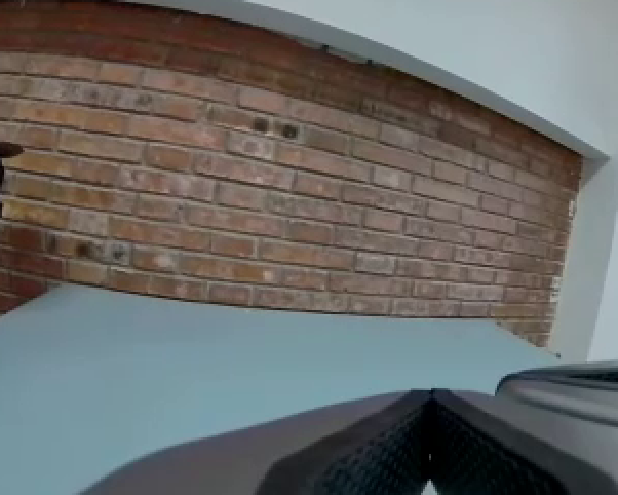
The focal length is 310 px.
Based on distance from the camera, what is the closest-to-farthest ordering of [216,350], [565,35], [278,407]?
[278,407] < [216,350] < [565,35]

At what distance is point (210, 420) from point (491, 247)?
84.8cm

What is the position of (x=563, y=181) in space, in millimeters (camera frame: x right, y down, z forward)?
(879, -246, 827)

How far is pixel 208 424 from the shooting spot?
0.366 metres

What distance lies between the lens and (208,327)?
0.643 m

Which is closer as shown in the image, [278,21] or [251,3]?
[251,3]

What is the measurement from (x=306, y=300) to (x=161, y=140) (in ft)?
1.664

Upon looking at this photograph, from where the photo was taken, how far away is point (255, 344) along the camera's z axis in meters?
0.597

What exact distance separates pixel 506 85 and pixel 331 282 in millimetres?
697

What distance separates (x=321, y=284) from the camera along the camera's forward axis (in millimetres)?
795

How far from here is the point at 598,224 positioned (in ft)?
2.411

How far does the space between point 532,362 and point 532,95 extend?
724mm

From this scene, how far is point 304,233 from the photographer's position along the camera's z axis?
774 millimetres

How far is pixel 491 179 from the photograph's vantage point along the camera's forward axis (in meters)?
0.802

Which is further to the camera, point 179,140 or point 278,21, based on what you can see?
point 179,140

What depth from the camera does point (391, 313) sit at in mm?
823

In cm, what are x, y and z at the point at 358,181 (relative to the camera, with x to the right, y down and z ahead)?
(11.8, -16.6, 77.0)

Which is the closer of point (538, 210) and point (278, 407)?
point (278, 407)

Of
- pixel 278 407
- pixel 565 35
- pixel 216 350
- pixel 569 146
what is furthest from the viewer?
pixel 569 146

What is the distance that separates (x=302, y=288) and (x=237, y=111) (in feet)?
1.464

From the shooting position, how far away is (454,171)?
79.0cm

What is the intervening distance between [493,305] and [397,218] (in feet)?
1.471

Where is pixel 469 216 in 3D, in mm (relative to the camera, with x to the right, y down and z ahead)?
(457, -93, 810)
